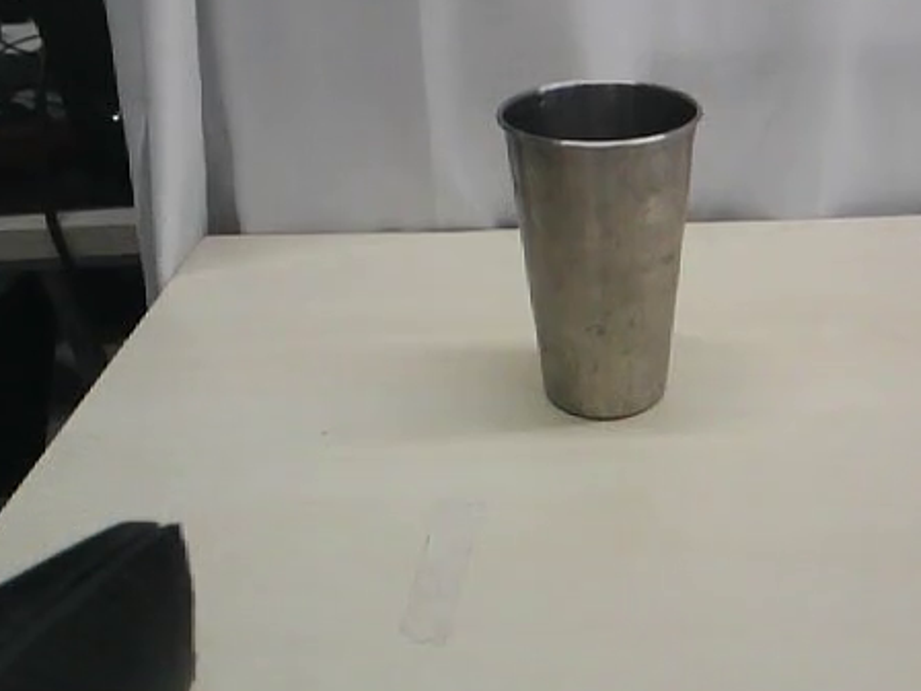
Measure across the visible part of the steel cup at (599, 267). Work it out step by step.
True span ≈ 15.9 cm
Edges: (599, 83), (599, 420)
Apparent span = 420 - 83 = 337 px
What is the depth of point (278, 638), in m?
0.369
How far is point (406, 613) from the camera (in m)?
0.377
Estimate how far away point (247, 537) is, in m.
0.418
